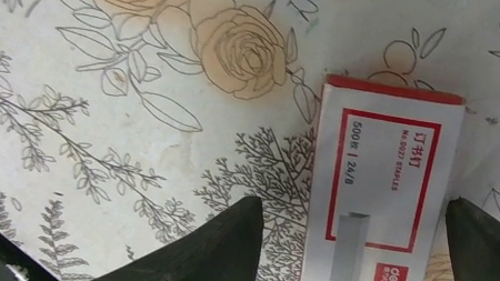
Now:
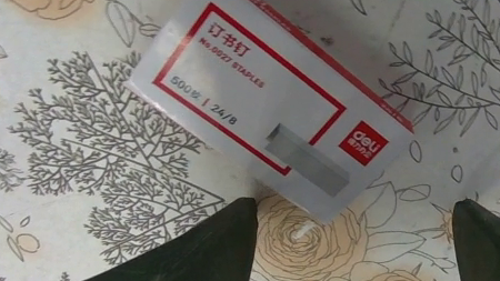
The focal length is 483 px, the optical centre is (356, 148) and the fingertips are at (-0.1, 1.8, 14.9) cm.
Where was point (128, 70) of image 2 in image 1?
[305, 143]
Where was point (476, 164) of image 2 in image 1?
out of view
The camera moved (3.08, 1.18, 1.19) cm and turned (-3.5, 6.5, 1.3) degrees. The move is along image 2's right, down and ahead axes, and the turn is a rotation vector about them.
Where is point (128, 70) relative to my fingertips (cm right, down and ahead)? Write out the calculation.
In image 1: (305, 143)
Lens distortion: small
Without the rotation = (305, 143) rotated by (3.5, -6.5, -1.3) degrees = (248, 115)
Parallax in x = 248 - 128 = 120 px
Pixels from centre = 248 - 356 = -108 px
Depth = (focal length · move right - pixels from centre · move ahead) / parallax = (483 · 3.08 - (-108) · 1.19) / 120 = (1487.64 - (-128.52)) / 120 = 1616.16 / 120 = 13.5 cm
Right of the camera = (x - centre x) · depth / focal length = (128 - 356) · 13.5 / 483 = -6.4 cm
Down from the camera = (y - centre y) · depth / focal length = (70 - 148) · 13.5 / 483 = -2.2 cm
Offset = (right, down, depth) - fingertips = (-6.4, -2.2, 13.5) - (-0.1, 1.8, 14.9) = (-6.3, -4.0, -1.4) cm
Would the fingertips close on that exact spot? no
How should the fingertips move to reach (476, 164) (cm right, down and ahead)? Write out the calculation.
In image 1: out of view, so can't triangulate
Depth ≈ 14.8 cm
Right of the camera = (x - centre x) · depth / focal length = (476 - 356) · 14.8 / 483 = 3.7 cm
Down from the camera = (y - centre y) · depth / focal length = (164 - 148) · 14.8 / 483 = 0.5 cm
Offset = (right, down, depth) - fingertips = (3.7, 0.5, 14.8) - (-0.1, 1.8, 14.9) = (3.8, -1.3, -0.1) cm
Would the fingertips close on that exact spot? maybe
